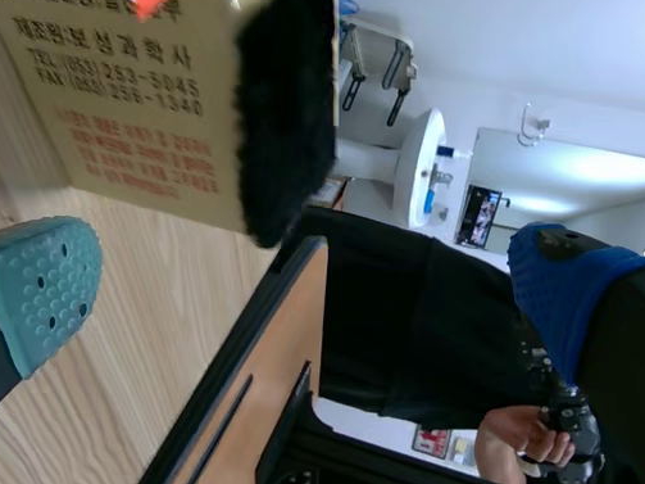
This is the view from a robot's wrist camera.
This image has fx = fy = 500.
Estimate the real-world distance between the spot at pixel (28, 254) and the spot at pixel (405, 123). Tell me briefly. approx 2.644 m
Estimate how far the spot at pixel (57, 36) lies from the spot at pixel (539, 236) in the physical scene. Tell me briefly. Close to 0.173 m.
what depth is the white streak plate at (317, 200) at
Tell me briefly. I can't answer that: there isn't a white streak plate in the photo.
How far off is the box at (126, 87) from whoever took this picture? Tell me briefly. 0.182 m.
